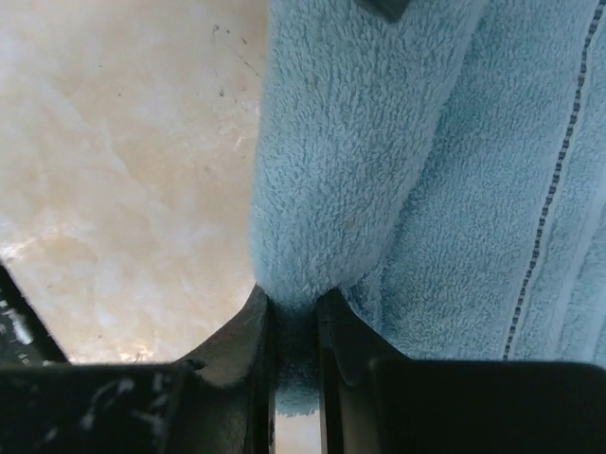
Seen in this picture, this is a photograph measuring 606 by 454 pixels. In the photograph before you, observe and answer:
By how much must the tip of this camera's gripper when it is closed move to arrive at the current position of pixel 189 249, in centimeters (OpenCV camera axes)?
(-4.5, -1.3, 1.6)

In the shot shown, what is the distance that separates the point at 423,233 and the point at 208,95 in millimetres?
89

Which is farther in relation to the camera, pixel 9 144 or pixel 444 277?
pixel 9 144

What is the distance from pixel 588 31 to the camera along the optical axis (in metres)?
0.117

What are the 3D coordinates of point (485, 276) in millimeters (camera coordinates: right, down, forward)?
(62, 17, 138)

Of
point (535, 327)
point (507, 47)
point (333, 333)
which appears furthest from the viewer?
point (535, 327)

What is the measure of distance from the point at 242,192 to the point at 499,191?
3.55 inches

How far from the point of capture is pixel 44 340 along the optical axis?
184 mm

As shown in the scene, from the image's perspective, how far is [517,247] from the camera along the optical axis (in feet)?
0.441

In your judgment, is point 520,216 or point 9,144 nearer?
point 520,216

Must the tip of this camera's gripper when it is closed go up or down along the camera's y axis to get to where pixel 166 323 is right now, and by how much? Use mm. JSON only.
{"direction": "down", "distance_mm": 20}

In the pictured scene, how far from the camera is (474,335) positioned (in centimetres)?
14.4

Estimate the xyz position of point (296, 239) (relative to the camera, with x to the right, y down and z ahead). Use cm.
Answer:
(-0.2, 0.4, 11.3)

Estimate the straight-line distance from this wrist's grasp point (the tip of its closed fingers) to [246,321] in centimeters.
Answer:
5.1

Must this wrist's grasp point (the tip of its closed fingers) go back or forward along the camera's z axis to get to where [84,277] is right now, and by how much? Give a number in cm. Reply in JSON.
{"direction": "forward", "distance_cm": 2.4}

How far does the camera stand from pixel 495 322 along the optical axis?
0.142m

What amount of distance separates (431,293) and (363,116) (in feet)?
0.227

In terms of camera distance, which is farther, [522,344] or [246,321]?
[522,344]

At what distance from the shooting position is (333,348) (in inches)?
3.30

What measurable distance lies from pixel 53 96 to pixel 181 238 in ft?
0.228

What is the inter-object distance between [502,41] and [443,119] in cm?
2.7

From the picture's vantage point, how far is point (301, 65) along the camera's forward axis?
0.101m

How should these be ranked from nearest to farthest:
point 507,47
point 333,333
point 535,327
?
point 333,333, point 507,47, point 535,327

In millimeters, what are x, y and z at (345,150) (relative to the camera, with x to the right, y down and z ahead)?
(11, -20, 106)

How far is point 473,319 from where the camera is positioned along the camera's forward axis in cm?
14.2

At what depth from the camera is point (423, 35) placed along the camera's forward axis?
0.101 meters

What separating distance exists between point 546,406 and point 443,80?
9.5 centimetres
